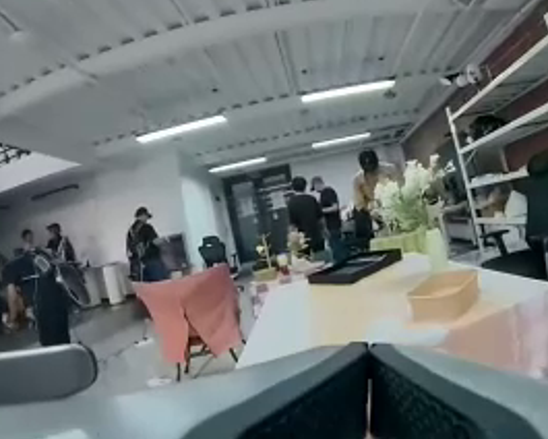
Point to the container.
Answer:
[443,286]

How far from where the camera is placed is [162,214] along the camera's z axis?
531.7 centimetres

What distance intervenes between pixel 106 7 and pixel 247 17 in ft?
3.759

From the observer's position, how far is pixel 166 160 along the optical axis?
5.241 meters

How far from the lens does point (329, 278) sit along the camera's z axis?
103.4cm

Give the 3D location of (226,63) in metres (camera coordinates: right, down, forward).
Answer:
(-0.595, -1.709, 3.348)

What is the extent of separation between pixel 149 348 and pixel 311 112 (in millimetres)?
3917

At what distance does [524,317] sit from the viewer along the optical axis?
16.35 inches

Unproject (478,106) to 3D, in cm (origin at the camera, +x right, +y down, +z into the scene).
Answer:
(207.4, -118.2, 263.4)

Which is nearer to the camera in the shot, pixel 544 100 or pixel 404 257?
pixel 404 257

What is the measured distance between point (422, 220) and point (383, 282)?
22.3 centimetres

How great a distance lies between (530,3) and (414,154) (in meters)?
3.143

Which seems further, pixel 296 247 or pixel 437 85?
pixel 437 85

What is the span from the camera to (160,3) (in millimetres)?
2234

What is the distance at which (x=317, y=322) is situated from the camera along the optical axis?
0.695 m

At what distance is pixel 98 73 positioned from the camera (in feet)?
9.067

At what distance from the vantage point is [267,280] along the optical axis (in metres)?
2.339

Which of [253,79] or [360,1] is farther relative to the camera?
[253,79]
